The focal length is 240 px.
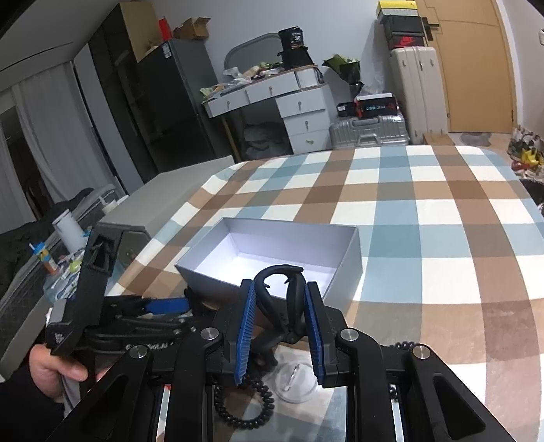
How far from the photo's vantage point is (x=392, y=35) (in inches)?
41.93

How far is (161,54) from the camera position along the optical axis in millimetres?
1539

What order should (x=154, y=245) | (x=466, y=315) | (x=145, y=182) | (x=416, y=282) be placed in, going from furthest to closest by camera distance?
1. (x=145, y=182)
2. (x=154, y=245)
3. (x=416, y=282)
4. (x=466, y=315)

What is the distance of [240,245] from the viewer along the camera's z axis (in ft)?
1.09

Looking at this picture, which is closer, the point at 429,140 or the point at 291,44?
the point at 429,140

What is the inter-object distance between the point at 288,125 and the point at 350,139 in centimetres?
53.2

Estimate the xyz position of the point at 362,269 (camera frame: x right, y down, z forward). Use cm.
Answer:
(9.6, 5.1, 24.0)

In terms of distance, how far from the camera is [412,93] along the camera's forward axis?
45.11 inches

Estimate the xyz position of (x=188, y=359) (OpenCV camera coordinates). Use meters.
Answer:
(-0.026, 0.043, 0.063)

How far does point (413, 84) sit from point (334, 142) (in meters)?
0.66

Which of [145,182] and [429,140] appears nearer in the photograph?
[429,140]

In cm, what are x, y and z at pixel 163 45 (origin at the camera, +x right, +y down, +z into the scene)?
(-93.4, -149.4, 148.4)

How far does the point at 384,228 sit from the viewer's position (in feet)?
0.95

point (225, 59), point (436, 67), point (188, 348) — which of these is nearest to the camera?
point (188, 348)

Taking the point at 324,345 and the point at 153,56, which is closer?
the point at 324,345

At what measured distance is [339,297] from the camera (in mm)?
189

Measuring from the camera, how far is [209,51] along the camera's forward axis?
1885mm

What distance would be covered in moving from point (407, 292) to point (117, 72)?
9.895 ft

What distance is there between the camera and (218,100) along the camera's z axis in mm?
1715

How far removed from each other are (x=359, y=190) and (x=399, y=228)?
127 mm

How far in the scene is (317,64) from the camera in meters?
1.67

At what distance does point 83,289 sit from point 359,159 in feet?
1.75

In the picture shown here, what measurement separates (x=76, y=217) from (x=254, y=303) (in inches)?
70.36
